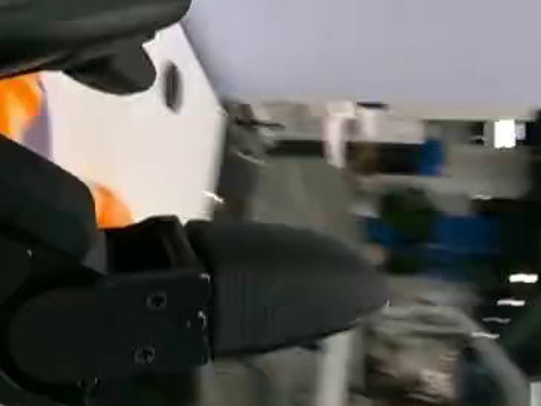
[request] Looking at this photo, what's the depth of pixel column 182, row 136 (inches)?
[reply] 28.6 inches.
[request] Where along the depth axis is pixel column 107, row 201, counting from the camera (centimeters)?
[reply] 48.0 centimeters.
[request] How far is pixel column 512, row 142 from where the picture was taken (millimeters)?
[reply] 3806 millimeters.
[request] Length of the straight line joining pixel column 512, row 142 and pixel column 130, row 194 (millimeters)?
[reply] 3621 millimeters.
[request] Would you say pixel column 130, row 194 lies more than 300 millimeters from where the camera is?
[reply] Yes.
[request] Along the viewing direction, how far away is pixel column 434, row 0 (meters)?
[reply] 0.676 meters.
